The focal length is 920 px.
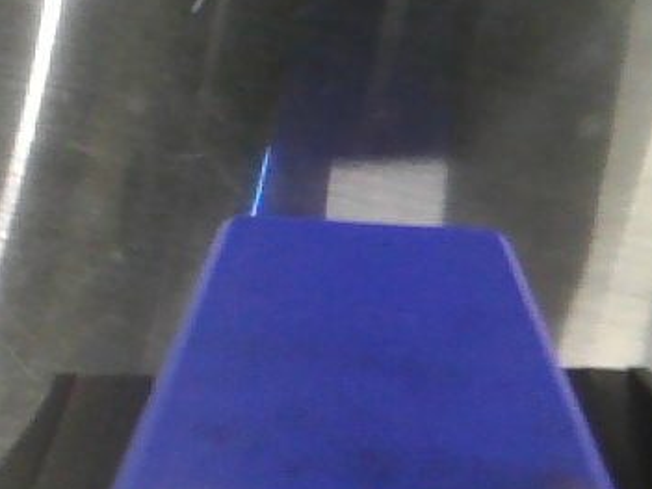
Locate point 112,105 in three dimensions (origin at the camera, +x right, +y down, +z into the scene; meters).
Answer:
(-0.045, -0.030, 0.195)

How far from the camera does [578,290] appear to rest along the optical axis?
0.18 metres

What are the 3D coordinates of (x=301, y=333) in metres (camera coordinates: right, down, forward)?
(-0.002, 0.009, 0.093)

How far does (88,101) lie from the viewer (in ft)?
0.64

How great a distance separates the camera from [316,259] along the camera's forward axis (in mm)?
107

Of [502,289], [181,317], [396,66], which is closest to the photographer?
[502,289]

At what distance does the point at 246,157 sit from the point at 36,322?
0.06 m

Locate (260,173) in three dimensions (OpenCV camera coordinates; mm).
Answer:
(-13, -15, 189)

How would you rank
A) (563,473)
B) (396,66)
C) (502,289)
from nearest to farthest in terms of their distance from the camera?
(563,473) < (502,289) < (396,66)

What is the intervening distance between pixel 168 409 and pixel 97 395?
25mm

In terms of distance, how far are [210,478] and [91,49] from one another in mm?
143

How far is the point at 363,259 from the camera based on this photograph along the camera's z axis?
107 mm

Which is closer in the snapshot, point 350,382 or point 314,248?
point 350,382

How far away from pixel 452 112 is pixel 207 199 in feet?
0.18

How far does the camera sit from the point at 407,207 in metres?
0.19

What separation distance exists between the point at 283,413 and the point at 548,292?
0.12 metres

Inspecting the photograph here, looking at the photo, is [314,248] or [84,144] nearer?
[314,248]

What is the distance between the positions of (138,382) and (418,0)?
0.10 meters

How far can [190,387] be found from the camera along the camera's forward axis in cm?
8.3

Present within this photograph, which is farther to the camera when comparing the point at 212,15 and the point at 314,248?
the point at 212,15

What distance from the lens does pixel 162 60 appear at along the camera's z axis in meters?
0.19

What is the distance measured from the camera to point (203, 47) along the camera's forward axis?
0.19 m

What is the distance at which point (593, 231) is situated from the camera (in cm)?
18.2
